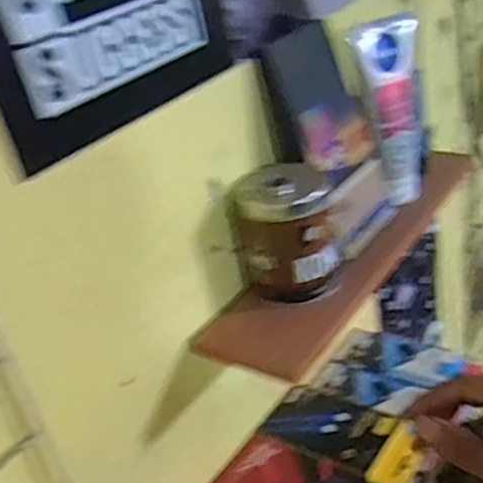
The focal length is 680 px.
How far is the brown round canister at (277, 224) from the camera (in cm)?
55.2
